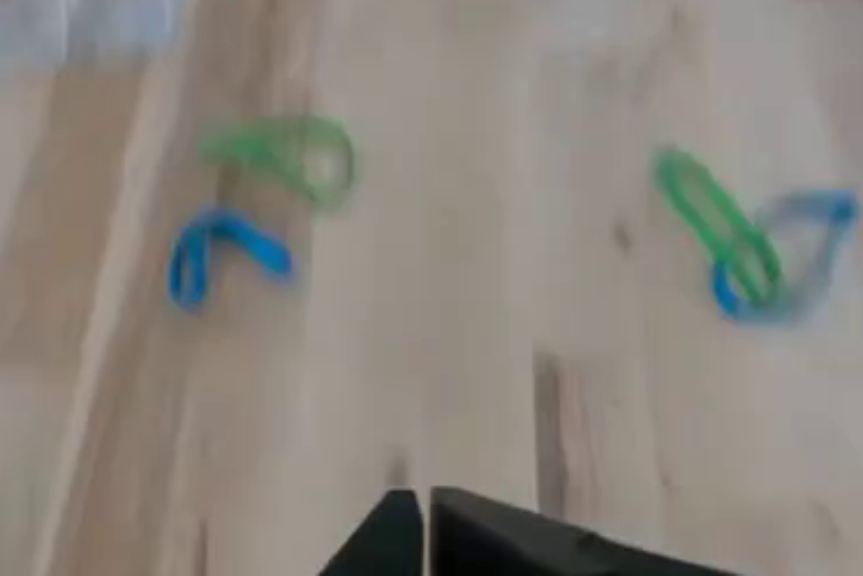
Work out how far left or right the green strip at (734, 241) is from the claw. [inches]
5.8 inches right
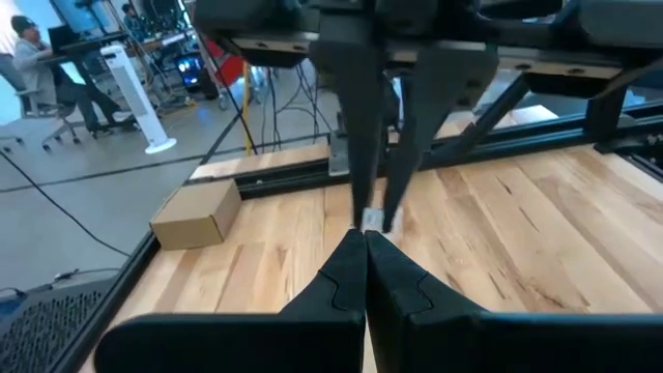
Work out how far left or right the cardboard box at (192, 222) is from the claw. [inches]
8.7 inches left
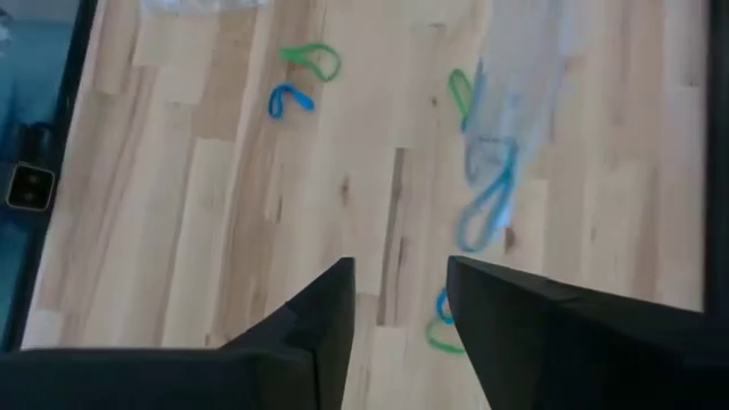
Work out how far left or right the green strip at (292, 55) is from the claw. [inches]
3.8 inches left
